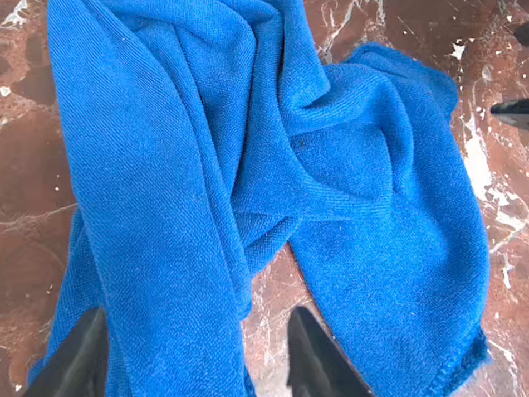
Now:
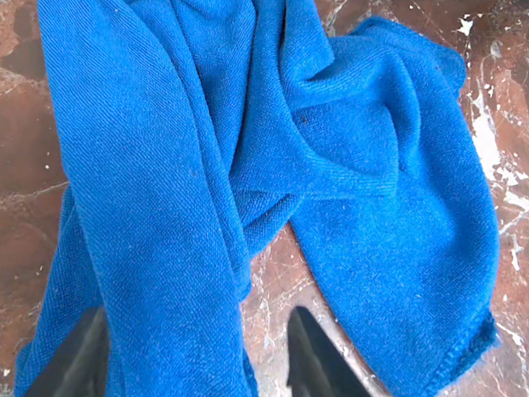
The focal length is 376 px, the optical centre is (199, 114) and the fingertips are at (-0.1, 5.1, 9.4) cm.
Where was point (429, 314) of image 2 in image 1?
[422, 332]
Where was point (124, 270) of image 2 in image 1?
[131, 292]
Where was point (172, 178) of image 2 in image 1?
[177, 202]
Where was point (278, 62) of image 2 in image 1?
[276, 91]
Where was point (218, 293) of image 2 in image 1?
[220, 313]
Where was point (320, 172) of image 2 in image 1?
[317, 197]
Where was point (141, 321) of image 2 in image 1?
[148, 340]
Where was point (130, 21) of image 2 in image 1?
[136, 49]
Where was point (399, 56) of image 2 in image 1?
[393, 82]
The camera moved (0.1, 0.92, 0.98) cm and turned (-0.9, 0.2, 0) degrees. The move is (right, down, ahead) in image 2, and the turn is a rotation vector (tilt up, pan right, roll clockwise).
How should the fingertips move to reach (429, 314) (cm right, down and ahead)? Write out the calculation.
In image 1: (422, 332)
Lens distortion: small, but non-square pixels can throw off triangulation
Depth ≈ 18.8 cm
Right of the camera ≈ 11.5 cm
Down from the camera ≈ 9.3 cm
Offset = (right, down, depth) - fingertips = (11.5, 9.3, 18.8) - (-0.1, 5.1, 9.4) = (11.6, 4.2, 9.4) cm
Is that point where the fingertips would close? no
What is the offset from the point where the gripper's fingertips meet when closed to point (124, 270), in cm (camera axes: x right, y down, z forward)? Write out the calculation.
In image 1: (131, 292)
Lens distortion: small, but non-square pixels can throw off triangulation
Depth ≈ 14.9 cm
Right of the camera ≈ -3.0 cm
Down from the camera ≈ 5.8 cm
Offset = (right, down, depth) - fingertips = (-3.0, 5.8, 14.9) - (-0.1, 5.1, 9.4) = (-2.9, 0.7, 5.5) cm
Is that point where the fingertips would close? no
